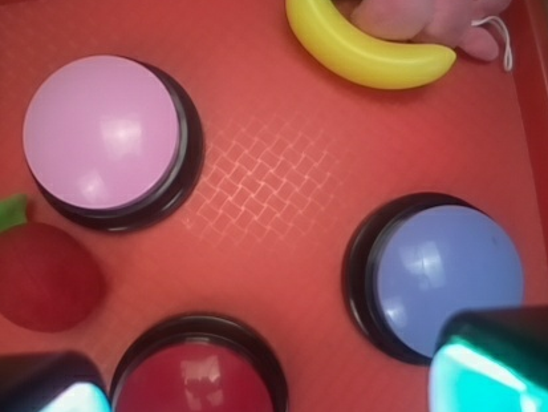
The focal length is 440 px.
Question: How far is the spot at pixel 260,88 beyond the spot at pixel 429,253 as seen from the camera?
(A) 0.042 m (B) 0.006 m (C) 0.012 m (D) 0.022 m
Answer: (A) 0.042 m

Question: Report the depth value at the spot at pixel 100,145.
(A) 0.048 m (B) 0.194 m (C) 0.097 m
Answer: (B) 0.194 m

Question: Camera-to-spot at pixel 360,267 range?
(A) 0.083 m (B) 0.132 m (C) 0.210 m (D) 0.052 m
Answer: (C) 0.210 m

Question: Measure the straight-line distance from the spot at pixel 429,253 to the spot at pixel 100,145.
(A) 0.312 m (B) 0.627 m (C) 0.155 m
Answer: (C) 0.155 m

